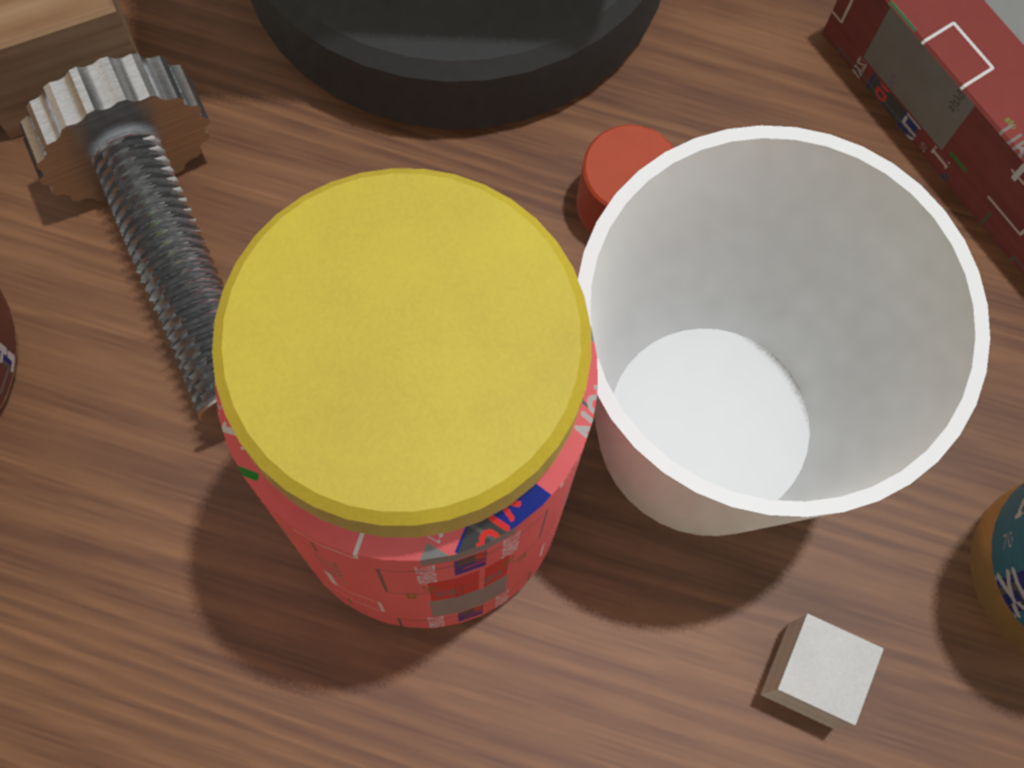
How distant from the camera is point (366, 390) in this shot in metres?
0.223

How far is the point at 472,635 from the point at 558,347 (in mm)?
136

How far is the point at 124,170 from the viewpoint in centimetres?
34.2

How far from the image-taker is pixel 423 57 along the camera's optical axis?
35.1 cm

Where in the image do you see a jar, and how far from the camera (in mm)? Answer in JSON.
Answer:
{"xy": [408, 389], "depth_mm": 223}

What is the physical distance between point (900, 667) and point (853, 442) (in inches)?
2.61

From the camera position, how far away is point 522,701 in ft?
1.100

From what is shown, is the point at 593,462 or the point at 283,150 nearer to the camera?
the point at 593,462

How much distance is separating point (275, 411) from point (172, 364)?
149 mm

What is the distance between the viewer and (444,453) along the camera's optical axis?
220 mm

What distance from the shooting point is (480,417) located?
22.2 centimetres

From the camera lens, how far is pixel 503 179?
14.94 inches

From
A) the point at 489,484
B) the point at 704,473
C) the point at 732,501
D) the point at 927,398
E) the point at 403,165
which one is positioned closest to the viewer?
the point at 489,484

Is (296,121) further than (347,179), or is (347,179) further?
(296,121)

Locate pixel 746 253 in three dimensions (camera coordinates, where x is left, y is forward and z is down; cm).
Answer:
(-5.9, 32.7, -3.3)

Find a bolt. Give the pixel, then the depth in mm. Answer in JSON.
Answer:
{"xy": [131, 159], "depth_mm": 342}

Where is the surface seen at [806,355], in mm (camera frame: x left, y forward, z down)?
(-80, 349, -8)

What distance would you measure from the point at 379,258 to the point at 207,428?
143 millimetres

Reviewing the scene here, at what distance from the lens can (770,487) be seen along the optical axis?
35.0 cm
